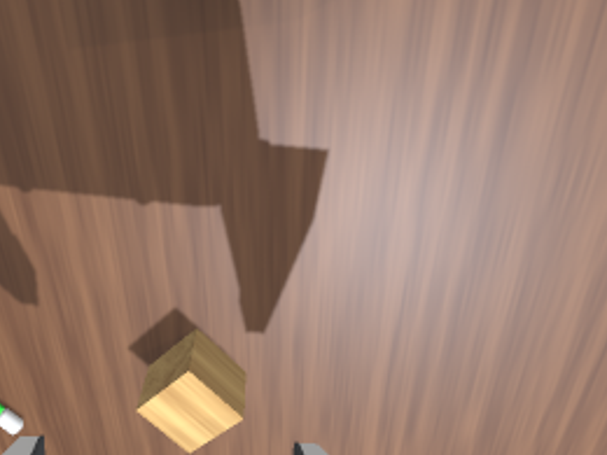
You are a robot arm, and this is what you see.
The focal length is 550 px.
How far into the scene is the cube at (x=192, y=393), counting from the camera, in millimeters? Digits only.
177
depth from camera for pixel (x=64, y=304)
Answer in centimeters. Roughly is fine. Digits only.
19
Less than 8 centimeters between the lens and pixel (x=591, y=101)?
No
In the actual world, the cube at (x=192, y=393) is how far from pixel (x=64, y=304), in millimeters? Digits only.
61
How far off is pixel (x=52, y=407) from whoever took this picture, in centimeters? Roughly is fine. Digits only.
21
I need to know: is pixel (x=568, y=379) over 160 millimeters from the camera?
Yes
